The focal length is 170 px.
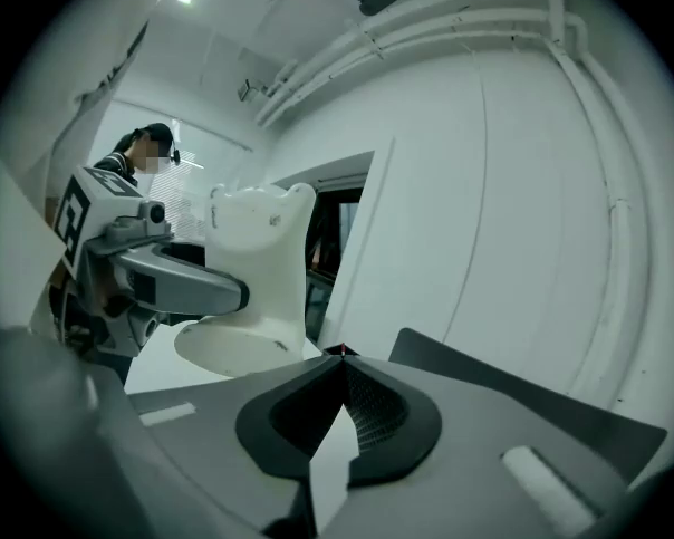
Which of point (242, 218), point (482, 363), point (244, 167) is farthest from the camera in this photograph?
point (244, 167)

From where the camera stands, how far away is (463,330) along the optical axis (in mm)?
464

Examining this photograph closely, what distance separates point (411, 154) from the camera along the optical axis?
2.239 ft

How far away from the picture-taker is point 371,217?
2.553 feet

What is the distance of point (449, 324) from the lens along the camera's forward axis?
1.642ft

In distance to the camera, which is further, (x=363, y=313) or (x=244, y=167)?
(x=244, y=167)

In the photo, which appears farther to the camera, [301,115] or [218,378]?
[301,115]

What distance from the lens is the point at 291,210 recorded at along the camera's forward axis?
12.3cm

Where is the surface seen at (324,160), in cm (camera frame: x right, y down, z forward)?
(-10.2, -82.8, 115.6)

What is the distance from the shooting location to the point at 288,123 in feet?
6.801

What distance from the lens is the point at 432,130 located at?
61.4 cm

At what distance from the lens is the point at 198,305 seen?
97 millimetres

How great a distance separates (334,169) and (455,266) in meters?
1.059

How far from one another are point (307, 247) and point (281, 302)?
1431 mm

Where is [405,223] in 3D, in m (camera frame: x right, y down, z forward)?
(0.286, -0.192, 0.666)

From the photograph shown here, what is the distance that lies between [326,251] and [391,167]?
1007 mm

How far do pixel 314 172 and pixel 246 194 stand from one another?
1.385m

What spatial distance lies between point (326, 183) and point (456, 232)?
44.86 inches

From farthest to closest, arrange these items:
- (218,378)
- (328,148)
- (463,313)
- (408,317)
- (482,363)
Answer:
(328,148) → (408,317) → (463,313) → (218,378) → (482,363)

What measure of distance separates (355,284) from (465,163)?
70.8 centimetres

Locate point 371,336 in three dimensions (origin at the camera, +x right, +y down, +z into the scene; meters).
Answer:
(0.146, 0.290, 0.696)

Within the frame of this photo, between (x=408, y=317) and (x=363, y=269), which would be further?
(x=363, y=269)

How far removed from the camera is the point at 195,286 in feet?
0.306
